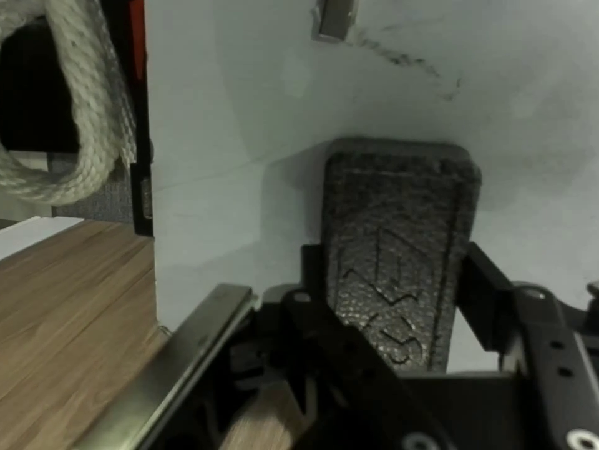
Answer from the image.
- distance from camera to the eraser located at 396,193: 15.2 centimetres.
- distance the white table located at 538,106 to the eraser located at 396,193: 6.0 centimetres.
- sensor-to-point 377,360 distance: 9.1 centimetres.
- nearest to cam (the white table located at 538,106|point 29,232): The white table located at 538,106.
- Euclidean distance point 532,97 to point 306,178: 8.5 centimetres.
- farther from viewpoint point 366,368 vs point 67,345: Point 67,345.
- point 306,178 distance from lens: 17.9 centimetres.
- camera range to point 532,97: 15.7 centimetres.
